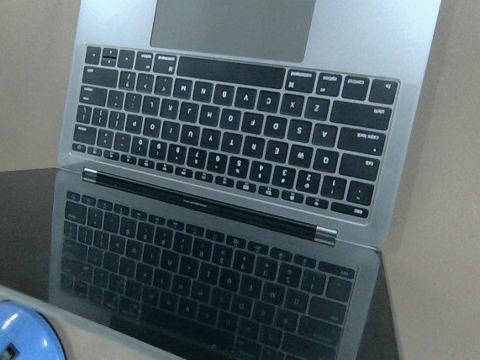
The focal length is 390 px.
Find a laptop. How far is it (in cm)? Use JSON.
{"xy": [241, 104], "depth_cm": 31.8}
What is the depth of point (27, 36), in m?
0.409
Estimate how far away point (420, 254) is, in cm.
28.2
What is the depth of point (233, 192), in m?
0.323
